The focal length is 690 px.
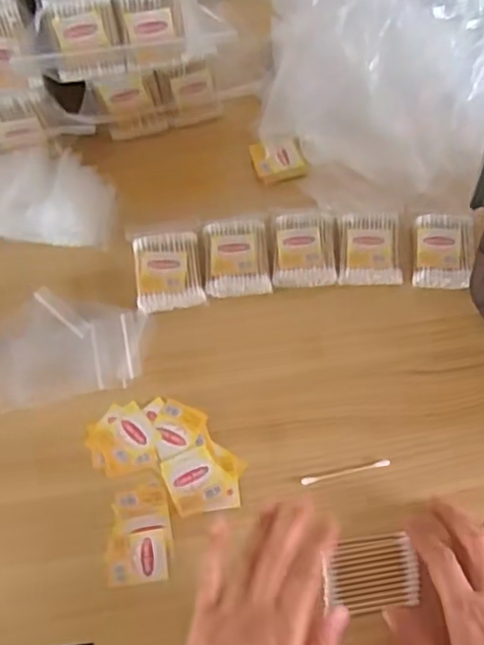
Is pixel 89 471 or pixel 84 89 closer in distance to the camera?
pixel 89 471

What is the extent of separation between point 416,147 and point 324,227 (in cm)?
11.7

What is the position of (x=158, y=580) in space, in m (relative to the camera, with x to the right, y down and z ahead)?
(-0.062, 0.192, 0.505)

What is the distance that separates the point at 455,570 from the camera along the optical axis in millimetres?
442

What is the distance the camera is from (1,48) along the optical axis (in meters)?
0.65

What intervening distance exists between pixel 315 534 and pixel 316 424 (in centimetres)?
10.8

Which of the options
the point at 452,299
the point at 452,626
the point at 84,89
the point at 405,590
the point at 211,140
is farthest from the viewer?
the point at 211,140

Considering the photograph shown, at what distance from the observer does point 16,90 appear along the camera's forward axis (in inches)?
26.73

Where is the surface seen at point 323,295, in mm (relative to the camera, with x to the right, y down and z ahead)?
(73, -22, 609)

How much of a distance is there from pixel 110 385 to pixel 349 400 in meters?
0.20

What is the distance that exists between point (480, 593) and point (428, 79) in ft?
1.49

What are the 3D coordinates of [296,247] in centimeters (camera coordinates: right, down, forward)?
(5.2, -6.6, 64.0)

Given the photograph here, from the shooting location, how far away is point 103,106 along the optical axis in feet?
2.31

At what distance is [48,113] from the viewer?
69.6 centimetres

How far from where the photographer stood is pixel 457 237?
62.2 centimetres

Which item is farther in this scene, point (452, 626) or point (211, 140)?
point (211, 140)

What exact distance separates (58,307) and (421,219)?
334 mm

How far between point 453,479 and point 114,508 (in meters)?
0.27

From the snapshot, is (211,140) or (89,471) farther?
(211,140)

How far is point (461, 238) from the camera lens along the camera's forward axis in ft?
2.04

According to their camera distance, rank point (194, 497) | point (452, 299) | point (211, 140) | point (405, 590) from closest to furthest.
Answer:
point (405, 590) → point (194, 497) → point (452, 299) → point (211, 140)

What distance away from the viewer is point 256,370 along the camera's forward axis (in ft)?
1.90

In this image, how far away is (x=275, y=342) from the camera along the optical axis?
589 millimetres
